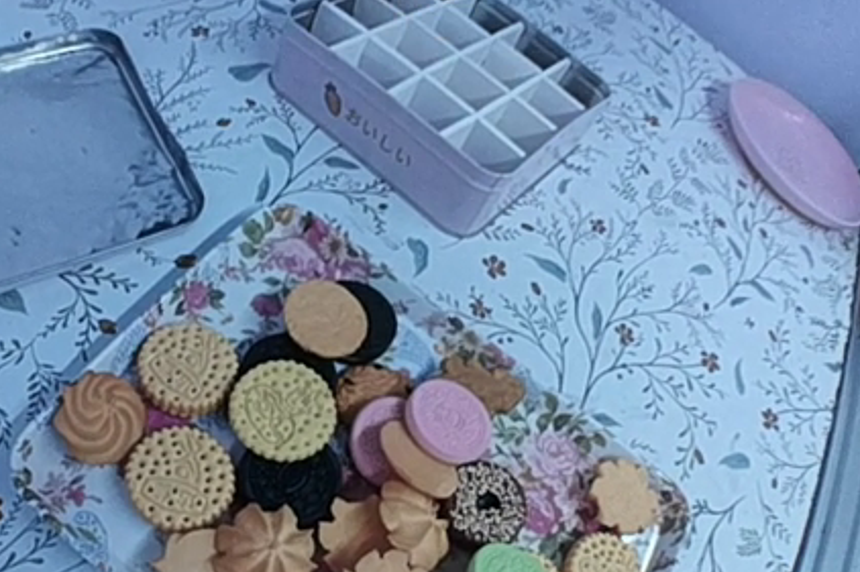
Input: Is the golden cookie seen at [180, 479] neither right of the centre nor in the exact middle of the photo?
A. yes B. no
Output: A. yes
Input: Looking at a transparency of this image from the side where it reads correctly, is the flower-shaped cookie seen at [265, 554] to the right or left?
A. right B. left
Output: B. left
